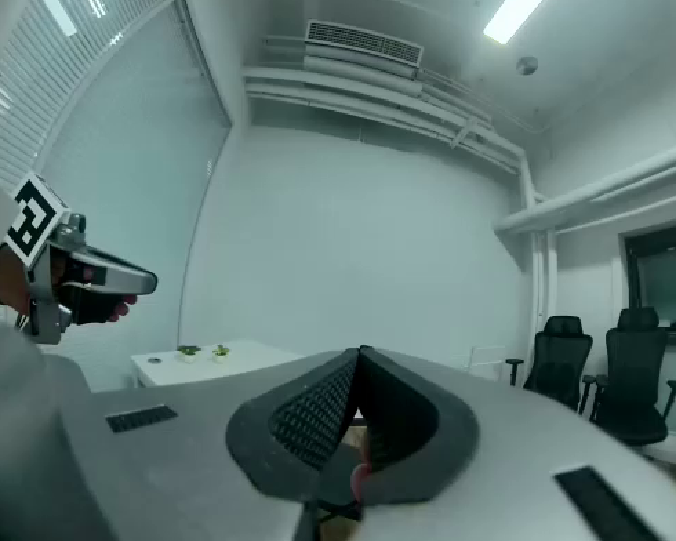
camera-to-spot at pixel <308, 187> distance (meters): 1.72
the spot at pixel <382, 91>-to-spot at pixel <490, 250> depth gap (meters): 0.64
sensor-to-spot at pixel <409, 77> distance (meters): 1.20
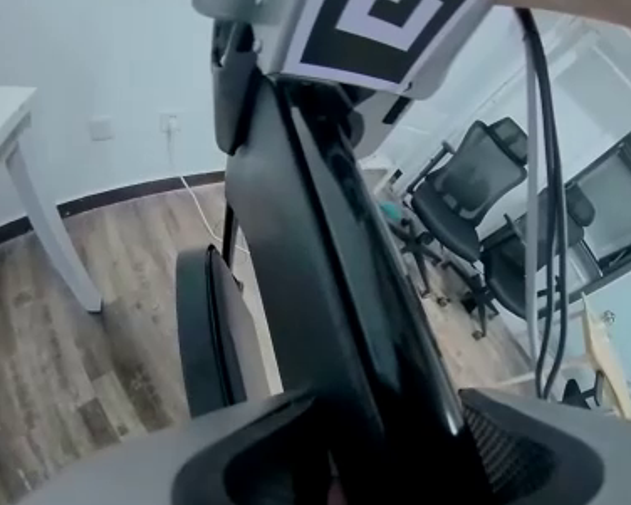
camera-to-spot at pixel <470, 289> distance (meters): 1.64
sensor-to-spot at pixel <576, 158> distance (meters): 1.13
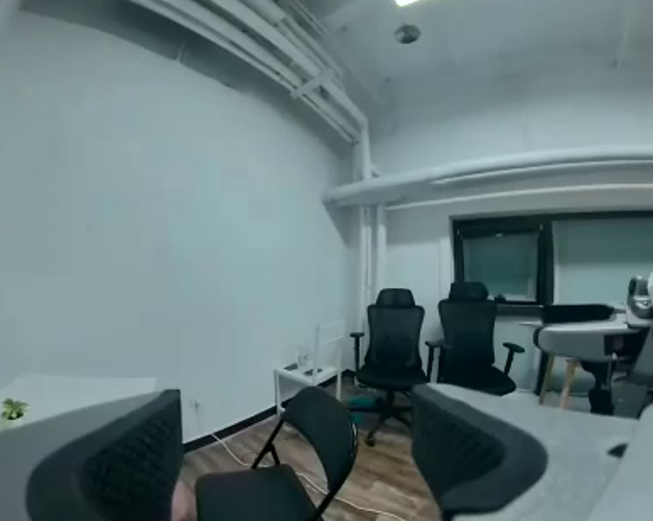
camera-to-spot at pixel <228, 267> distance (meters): 1.65
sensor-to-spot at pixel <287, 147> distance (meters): 2.24
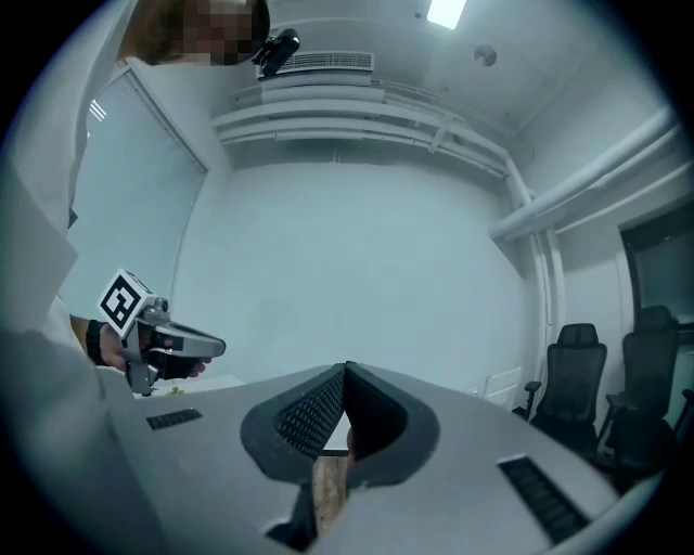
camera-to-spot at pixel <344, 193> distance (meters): 1.34
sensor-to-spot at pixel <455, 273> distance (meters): 1.27
